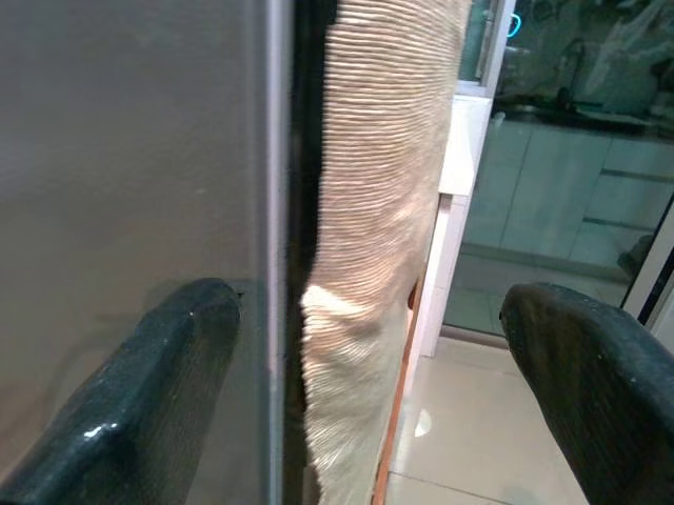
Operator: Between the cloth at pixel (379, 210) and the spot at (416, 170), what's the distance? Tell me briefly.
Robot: Best guess: 1.0 inches.
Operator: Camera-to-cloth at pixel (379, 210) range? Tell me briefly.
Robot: 6.3 inches.
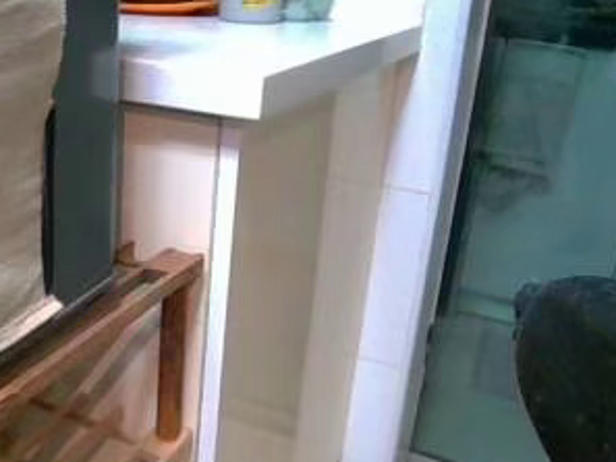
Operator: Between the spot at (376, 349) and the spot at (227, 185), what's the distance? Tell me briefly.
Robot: Best guess: 23.9 inches.
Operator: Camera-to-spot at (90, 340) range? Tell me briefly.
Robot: 22.9 inches.
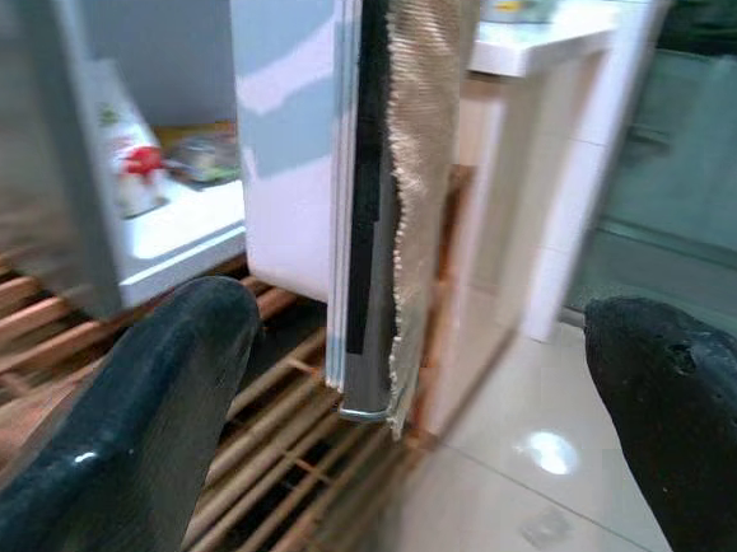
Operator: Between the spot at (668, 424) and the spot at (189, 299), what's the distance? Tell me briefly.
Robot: Best guess: 3.0 inches.
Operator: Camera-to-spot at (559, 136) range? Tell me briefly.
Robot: 38.0 inches.
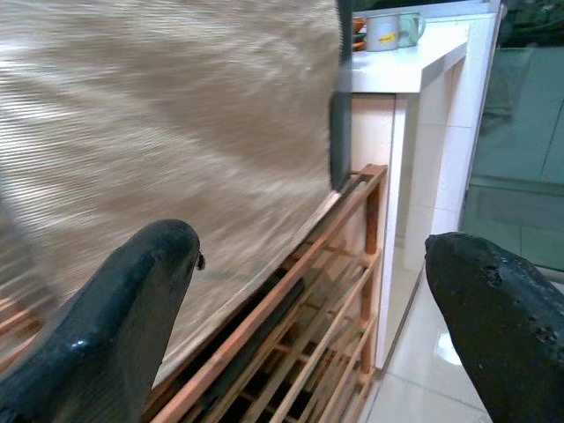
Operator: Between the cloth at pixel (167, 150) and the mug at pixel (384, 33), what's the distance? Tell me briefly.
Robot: Best guess: 32.1 inches.
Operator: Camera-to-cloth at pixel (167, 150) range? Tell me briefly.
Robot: 8.9 inches.
